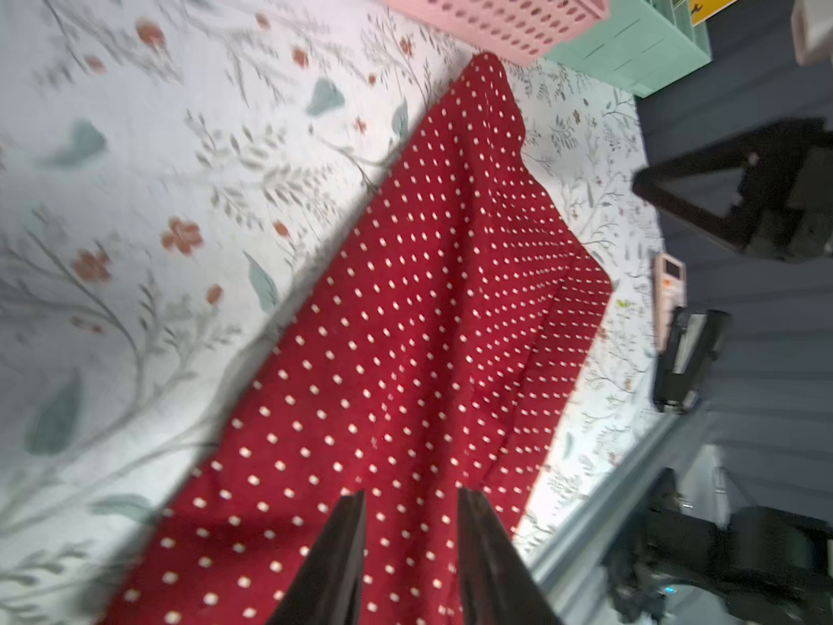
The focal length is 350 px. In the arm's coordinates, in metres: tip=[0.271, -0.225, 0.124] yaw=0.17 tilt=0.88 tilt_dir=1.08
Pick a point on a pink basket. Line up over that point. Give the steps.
Pink basket: at (516, 29)
Where the gripper would land: (283, 449)
Gap right in the picture ≈ 0.169 m
Gap up in the picture ≈ 0.311 m
Picture right, in the arm's axes = (cos(yaw), sin(yaw)) = (cos(0.17), sin(0.17)) = (0.986, 0.169)
Picture up, in the arm's axes = (-sin(yaw), cos(yaw)) = (-0.169, 0.986)
Move = gap right × picture right + gap up × picture up = 0.169 × (0.986, 0.169) + 0.311 × (-0.169, 0.986) = (0.114, 0.335) m
New position = tip + move = (0.271, -0.225) + (0.114, 0.335) = (0.385, 0.110) m
Length of the move = √(0.114² + 0.335²) = 0.354 m
Lined up to begin with (within 0.02 m)? 0.354 ≥ 0.02, so no
